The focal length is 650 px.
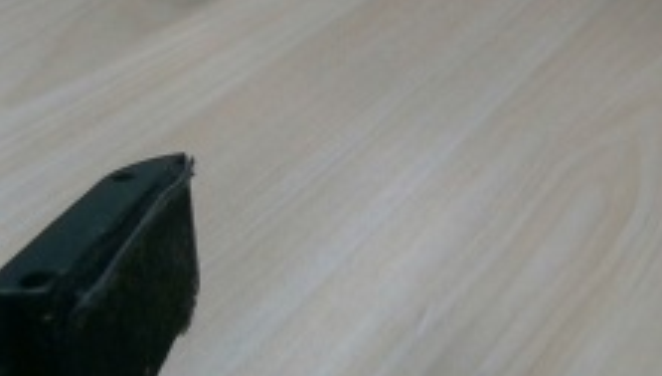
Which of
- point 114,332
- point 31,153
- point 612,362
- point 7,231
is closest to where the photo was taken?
point 114,332

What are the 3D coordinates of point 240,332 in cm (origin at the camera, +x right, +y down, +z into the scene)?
(-2.4, 3.9, 18.2)

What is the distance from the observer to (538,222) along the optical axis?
205mm

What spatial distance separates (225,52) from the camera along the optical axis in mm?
258

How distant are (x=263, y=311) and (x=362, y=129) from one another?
0.08m

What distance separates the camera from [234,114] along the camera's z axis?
235mm

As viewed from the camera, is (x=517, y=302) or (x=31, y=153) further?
(x=31, y=153)

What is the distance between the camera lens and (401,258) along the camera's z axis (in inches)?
7.75

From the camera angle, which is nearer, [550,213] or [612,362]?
[612,362]

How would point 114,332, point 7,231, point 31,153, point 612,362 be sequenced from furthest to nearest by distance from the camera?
point 31,153
point 7,231
point 612,362
point 114,332

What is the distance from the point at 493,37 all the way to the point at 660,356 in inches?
5.70

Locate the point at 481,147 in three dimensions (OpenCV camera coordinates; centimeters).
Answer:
(5.4, -1.4, 22.5)

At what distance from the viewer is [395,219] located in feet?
0.68

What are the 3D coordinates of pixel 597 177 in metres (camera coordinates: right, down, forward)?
(0.093, -0.004, 0.217)

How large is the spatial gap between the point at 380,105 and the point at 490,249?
0.232ft

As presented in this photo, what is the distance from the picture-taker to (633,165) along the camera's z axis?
0.22m

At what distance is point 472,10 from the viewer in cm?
27.8

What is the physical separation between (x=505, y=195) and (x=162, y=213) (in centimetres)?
14.7

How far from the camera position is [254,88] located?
245mm

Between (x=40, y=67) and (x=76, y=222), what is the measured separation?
0.20 m

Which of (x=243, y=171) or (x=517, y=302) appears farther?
(x=243, y=171)

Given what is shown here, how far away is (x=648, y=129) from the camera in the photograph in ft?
0.76

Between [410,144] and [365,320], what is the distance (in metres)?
0.07
